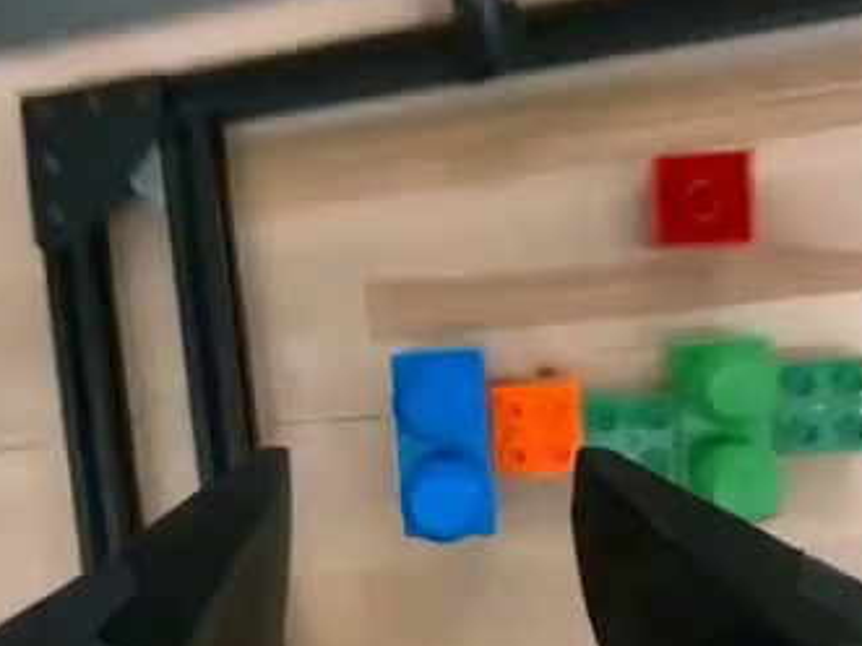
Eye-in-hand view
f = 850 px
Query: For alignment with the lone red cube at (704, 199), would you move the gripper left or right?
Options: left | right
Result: right
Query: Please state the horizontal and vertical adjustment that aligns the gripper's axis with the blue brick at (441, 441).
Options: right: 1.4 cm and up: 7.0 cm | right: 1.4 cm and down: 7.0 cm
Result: right: 1.4 cm and down: 7.0 cm
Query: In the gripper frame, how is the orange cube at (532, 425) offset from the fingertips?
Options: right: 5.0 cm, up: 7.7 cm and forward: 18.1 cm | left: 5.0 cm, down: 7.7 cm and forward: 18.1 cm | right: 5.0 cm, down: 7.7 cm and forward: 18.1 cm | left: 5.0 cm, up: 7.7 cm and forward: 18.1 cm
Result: right: 5.0 cm, down: 7.7 cm and forward: 18.1 cm
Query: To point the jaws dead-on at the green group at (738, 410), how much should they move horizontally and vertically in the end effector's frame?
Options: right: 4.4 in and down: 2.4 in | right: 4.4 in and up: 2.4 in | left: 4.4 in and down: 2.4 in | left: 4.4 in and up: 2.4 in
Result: right: 4.4 in and down: 2.4 in
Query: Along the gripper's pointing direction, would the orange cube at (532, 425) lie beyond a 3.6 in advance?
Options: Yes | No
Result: Yes
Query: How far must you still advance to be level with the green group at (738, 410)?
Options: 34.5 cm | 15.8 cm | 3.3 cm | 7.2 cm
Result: 15.8 cm
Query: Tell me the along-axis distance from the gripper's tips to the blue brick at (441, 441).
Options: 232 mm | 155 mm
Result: 155 mm
